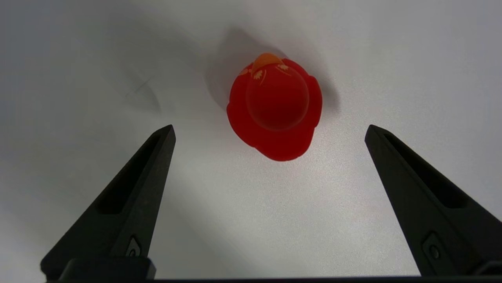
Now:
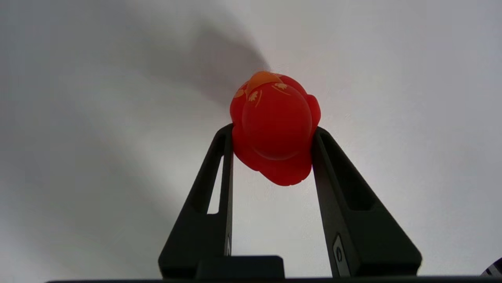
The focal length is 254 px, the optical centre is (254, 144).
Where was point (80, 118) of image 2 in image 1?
[71, 65]
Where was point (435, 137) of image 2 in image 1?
[464, 112]
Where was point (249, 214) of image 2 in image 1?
[257, 186]
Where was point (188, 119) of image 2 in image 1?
[195, 74]
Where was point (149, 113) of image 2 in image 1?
[152, 63]
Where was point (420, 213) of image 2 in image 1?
hidden
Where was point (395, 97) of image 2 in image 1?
[426, 63]
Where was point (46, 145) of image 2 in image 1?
[29, 95]
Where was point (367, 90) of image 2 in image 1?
[397, 53]
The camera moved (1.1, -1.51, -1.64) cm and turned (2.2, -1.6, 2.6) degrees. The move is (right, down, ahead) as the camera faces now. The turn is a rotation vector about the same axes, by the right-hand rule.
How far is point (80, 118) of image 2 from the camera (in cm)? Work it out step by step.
Same point in image 1: (71, 65)
Lens distortion: small
With the camera's turn undone = (71, 65) rotated by (-2.2, 1.6, -2.6) degrees = (80, 85)
Shift in y = 85 - 118 = -33 px
Pixels from centre = 85 - 144 = -59 px
Depth = (focal length × move down - pixels from centre × move ahead) / shift = (254 × (-1.51) - (-59) × (-1.64)) / (-33) = (-383.54 - 96.76) / (-33) = -480.3 / (-33) = 14.6 cm
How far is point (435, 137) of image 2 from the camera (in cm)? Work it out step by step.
Same point in image 1: (464, 112)
Lens distortion: small
With the camera's turn undone = (464, 112) rotated by (-2.2, 1.6, -2.6) degrees = (474, 111)
Shift in x = 474 - 435 = 39 px
Pixels from centre = 474 - 254 = 220 px
Depth = (focal length × move right - pixels from centre × move ahead) / shift = (254 × 1.1 - 220 × (-1.64)) / 39 = (279.4 - (-360.8)) / 39 = 640.2 / 39 = 16.4 cm
